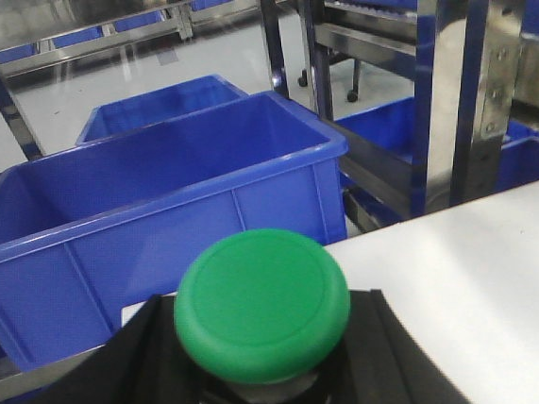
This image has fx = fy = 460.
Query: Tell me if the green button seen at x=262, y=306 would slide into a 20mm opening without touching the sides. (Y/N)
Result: N
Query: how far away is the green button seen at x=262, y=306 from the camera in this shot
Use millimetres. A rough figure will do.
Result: 96
